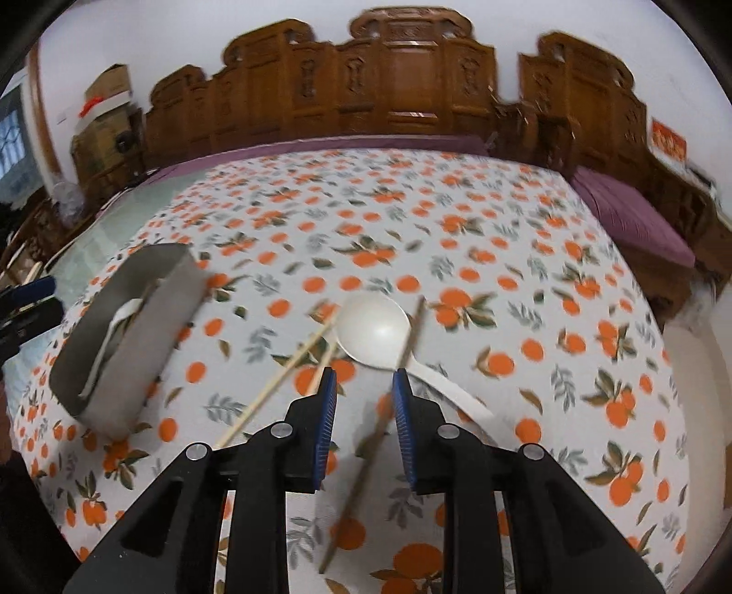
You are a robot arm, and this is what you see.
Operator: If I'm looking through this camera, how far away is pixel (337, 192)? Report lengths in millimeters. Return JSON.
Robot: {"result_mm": 398}
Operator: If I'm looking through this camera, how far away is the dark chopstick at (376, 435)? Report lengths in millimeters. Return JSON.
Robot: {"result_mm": 167}
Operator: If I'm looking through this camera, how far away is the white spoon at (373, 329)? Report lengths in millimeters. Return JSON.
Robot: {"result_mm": 206}
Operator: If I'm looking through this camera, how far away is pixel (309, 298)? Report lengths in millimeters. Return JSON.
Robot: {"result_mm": 254}
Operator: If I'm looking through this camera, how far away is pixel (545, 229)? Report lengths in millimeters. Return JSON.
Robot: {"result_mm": 309}
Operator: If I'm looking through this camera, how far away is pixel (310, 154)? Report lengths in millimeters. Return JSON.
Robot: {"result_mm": 558}
